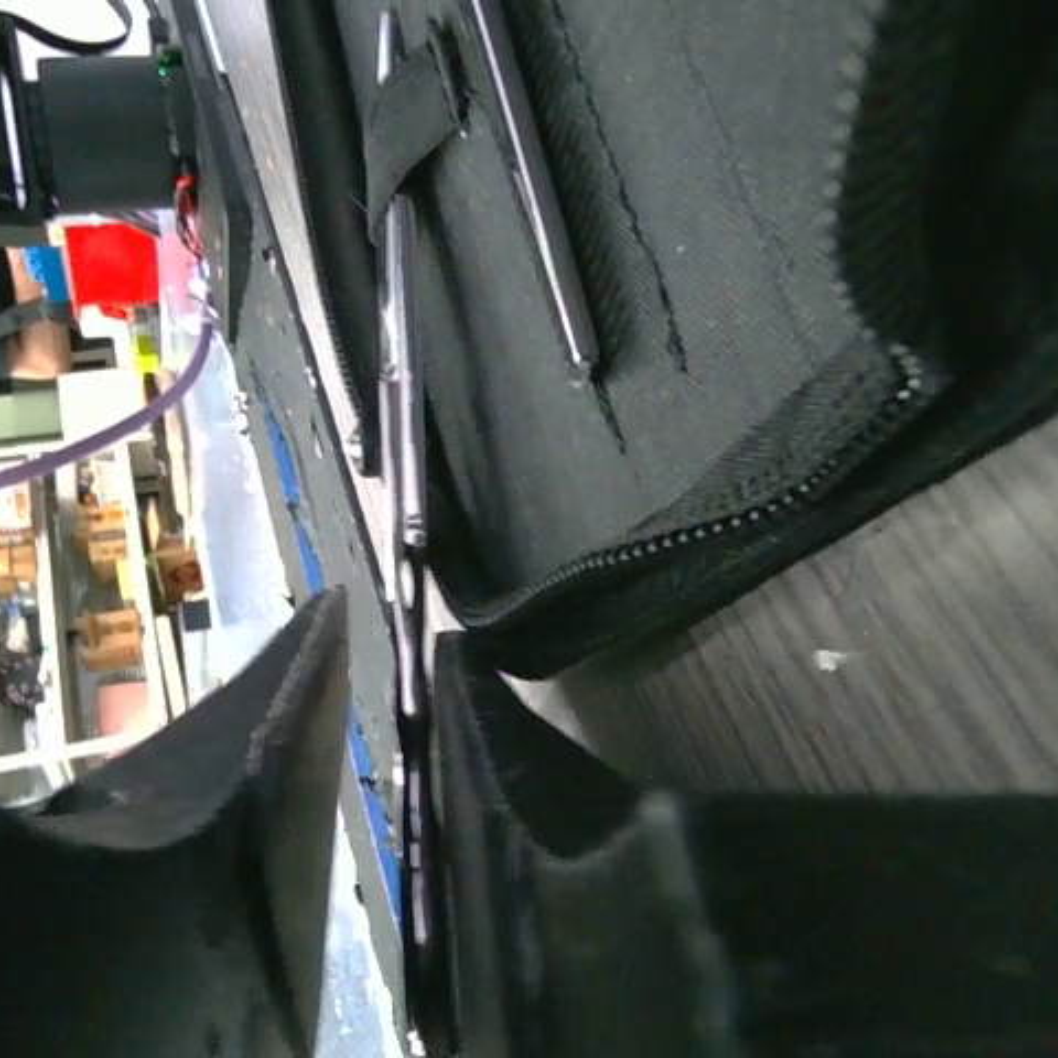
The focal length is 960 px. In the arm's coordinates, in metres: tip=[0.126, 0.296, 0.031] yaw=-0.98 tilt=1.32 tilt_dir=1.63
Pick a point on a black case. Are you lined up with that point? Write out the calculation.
Black case: pixel (904, 192)
Going straight down, the gripper lands at: (499, 623)
Error right in the picture: about 0.080 m
Error up in the picture: about 0.068 m
Picture right, in the arm's axes = (cos(yaw), sin(yaw)) = (cos(-0.98), sin(-0.98)) = (0.557, -0.830)
Picture up, in the arm's axes = (-sin(yaw), cos(yaw)) = (0.830, 0.557)
Move = error right * picture right + error up * picture up = 0.080 * (0.557, -0.830) + 0.068 * (0.830, 0.557) = (0.101, -0.029) m
Goal = tip + move = (0.126, 0.296) + (0.101, -0.029) = (0.227, 0.267) m
Length of the move = sqrt(0.101^2 + (-0.029)^2) = 0.105 m
Lined up (within 0.02 m)? 0.105 >= 0.02, so no
